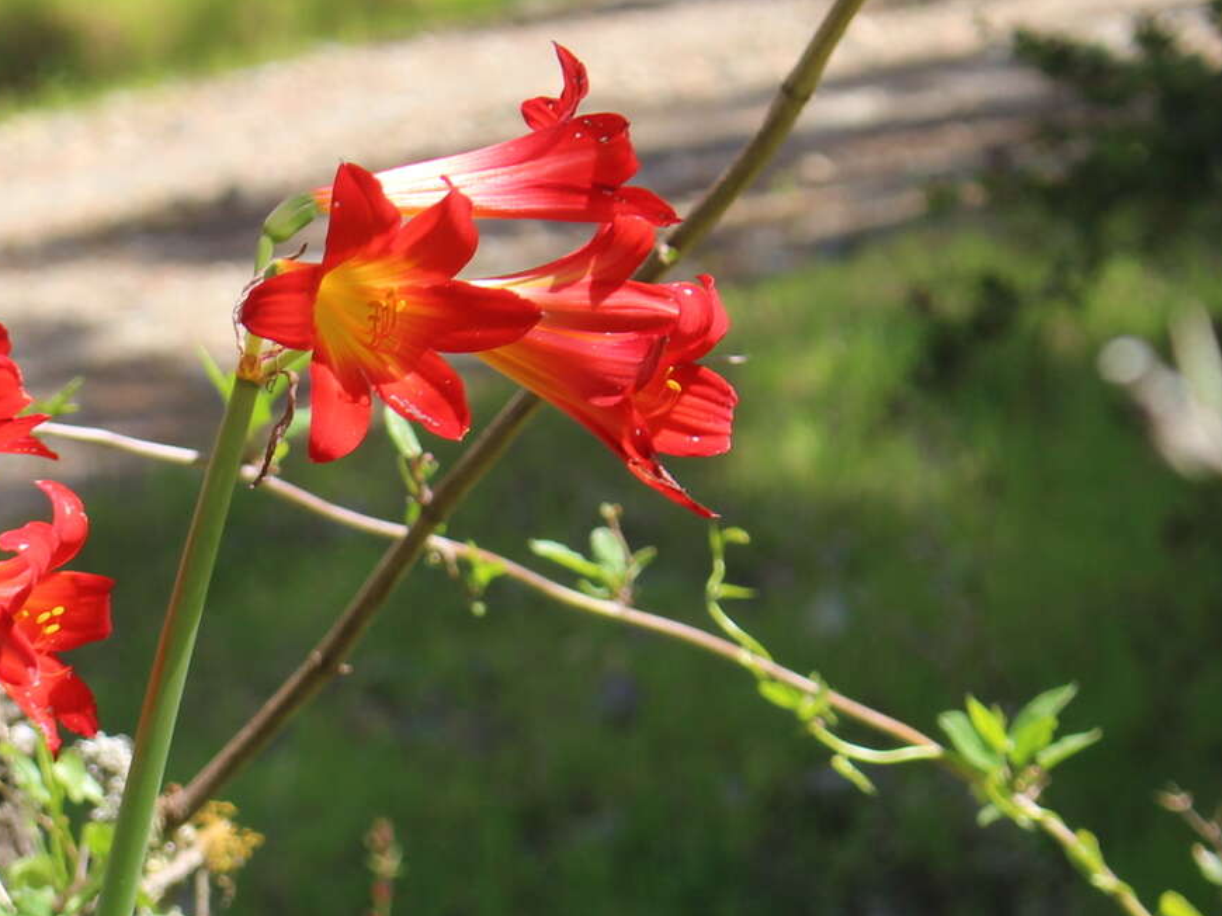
Input: Find the distance between the red lily flower at pixel (541, 166) and the camera. Give it in cm. Just the number.
Output: 73.1
Input: In this picture, how far from the camera is the spot at (420, 353)? Give it in cm. Just the number.
Output: 70.8
Input: Q: distance between the red lily flower at pixel (541, 166) and the spot at (420, 353)? Give it in cm. Just the number.
Output: 5.9
